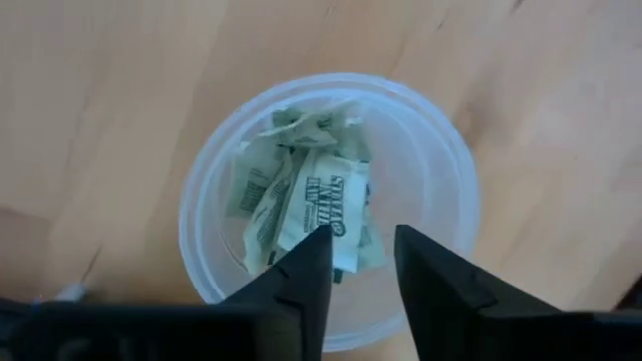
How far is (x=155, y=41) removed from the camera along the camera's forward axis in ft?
0.520

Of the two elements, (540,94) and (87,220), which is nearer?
(87,220)

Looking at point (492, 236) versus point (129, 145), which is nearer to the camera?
point (129, 145)

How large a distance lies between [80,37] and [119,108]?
3.5 cm

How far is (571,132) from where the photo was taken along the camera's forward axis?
21.9 cm

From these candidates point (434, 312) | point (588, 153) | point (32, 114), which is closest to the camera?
point (434, 312)

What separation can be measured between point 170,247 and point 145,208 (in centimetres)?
2.7

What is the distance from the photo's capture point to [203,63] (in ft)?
0.542

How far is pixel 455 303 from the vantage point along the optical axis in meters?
0.062

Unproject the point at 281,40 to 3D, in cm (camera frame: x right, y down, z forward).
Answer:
(-2.2, -7.5, 16.9)

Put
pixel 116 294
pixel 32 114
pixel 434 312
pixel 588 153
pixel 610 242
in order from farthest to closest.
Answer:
1. pixel 610 242
2. pixel 588 153
3. pixel 116 294
4. pixel 32 114
5. pixel 434 312

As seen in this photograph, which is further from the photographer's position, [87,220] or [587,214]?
[587,214]

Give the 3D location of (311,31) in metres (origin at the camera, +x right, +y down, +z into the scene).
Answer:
(-0.007, -0.080, 0.170)

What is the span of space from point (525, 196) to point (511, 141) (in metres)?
0.044

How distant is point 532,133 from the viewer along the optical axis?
0.700 ft

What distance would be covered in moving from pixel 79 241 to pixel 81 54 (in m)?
0.100

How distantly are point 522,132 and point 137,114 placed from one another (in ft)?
0.758

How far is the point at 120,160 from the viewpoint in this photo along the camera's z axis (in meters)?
0.172

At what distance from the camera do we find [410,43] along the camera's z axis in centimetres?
18.2

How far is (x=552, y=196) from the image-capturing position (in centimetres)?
23.2

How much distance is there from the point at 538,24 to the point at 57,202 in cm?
29.1

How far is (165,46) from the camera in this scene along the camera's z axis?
16.0 centimetres

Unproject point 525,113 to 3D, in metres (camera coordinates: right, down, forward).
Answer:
(0.130, -0.045, 0.208)
